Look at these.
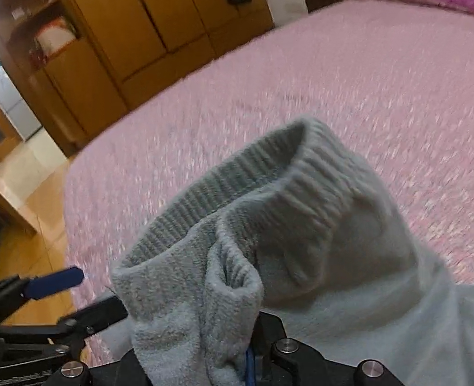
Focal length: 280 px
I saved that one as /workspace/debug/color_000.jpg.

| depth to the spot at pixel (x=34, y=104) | 58.4 inches |
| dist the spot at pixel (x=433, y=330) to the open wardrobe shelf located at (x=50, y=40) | 77.8 inches |
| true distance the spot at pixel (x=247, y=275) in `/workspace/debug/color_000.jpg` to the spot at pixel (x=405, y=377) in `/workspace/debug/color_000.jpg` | 4.3 inches |
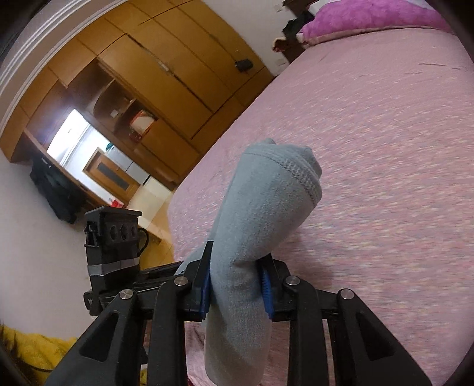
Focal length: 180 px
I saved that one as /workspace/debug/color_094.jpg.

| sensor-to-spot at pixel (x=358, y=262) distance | 5.7 inches |
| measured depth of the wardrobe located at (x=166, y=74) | 54.7 inches |
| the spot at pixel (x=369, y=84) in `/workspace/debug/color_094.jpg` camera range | 11.1 inches |
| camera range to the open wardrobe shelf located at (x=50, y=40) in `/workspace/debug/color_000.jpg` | 48.9 inches |
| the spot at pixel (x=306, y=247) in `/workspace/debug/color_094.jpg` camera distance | 7.7 inches |
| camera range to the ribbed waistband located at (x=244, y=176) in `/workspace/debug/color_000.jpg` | 4.4 inches |
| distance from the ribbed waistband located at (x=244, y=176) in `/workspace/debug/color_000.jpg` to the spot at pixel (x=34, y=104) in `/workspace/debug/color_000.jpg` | 80.6 inches |
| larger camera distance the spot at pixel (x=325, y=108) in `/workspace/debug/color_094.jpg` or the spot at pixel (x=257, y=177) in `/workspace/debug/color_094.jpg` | the spot at pixel (x=325, y=108) in `/workspace/debug/color_094.jpg` |
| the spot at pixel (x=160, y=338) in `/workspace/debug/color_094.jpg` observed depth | 1.8 inches |
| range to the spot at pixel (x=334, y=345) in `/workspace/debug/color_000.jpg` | 4.9 inches |
